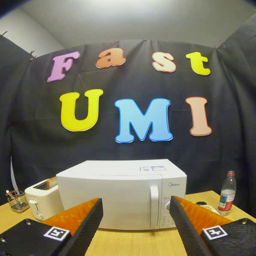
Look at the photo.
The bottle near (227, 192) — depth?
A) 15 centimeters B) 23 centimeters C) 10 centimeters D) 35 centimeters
D
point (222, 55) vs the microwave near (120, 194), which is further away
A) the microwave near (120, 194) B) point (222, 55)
B
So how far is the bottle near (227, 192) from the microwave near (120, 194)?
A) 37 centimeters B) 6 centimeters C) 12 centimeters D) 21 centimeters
A
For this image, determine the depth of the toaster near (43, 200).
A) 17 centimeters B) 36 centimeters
B
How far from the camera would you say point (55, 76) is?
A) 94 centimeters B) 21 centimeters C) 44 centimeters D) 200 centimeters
A
